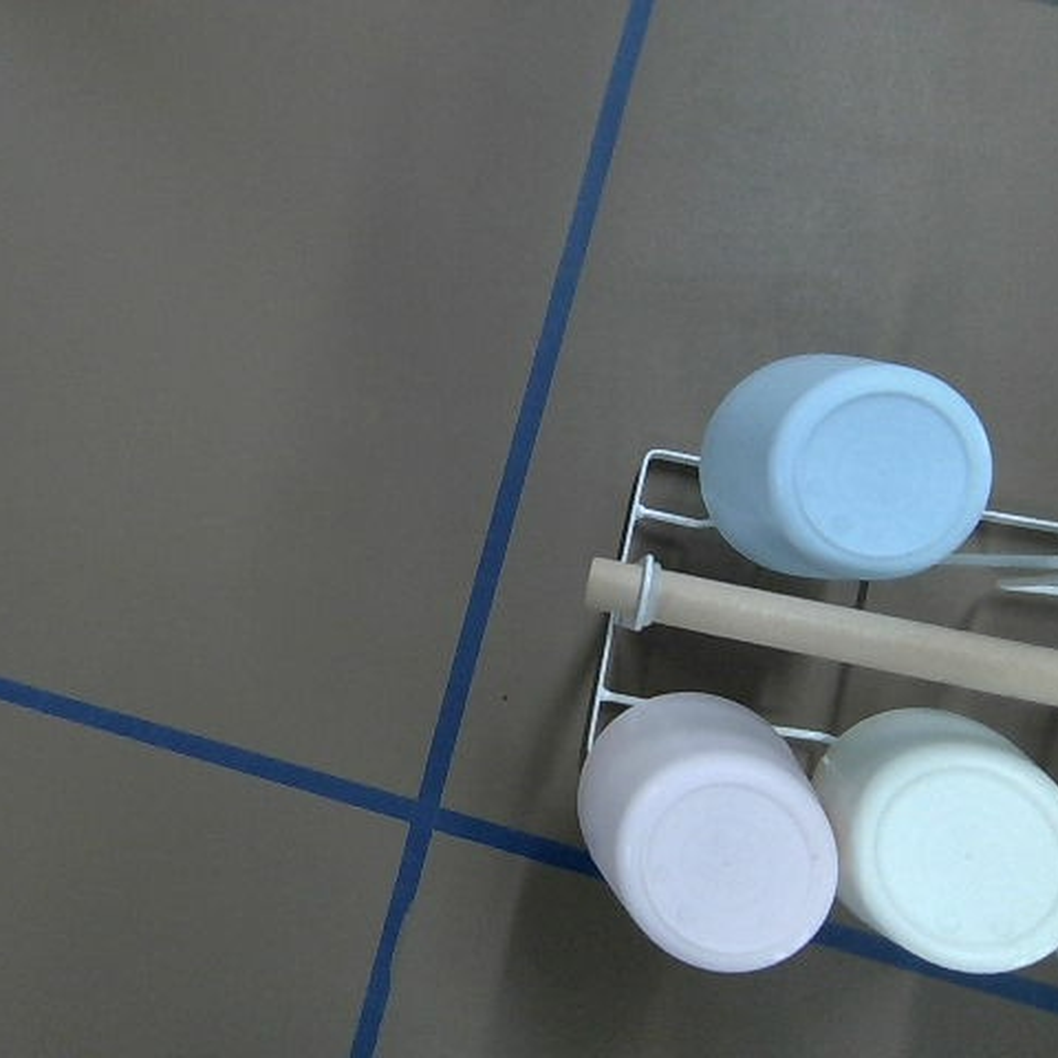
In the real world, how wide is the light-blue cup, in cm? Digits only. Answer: 8.0
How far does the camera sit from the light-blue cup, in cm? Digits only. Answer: 26.9
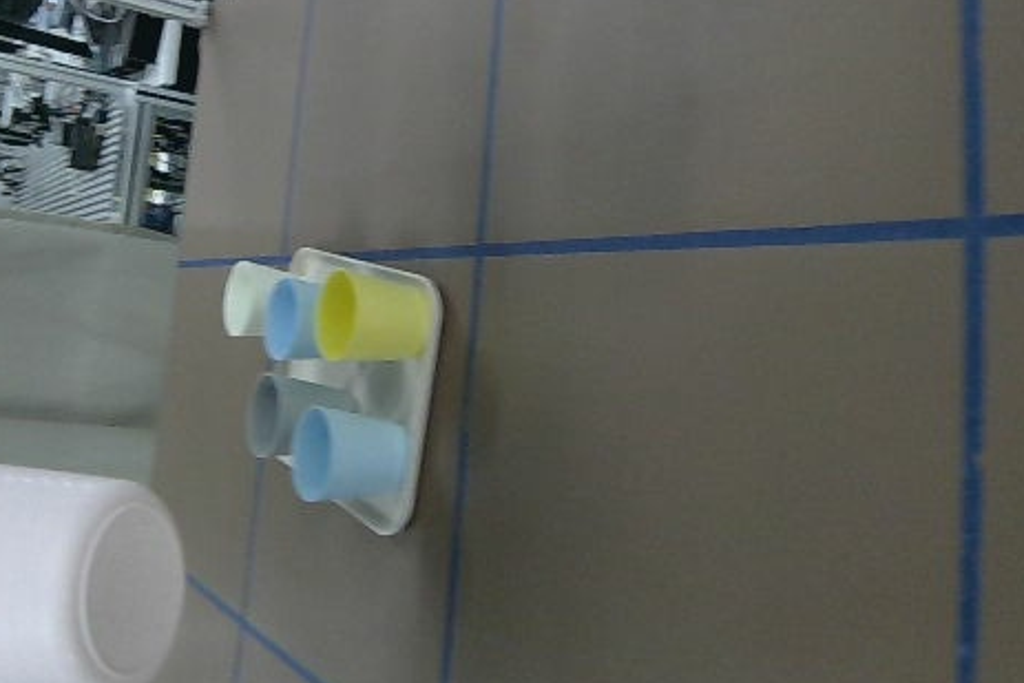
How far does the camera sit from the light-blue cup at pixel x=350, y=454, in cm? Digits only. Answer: 81.1
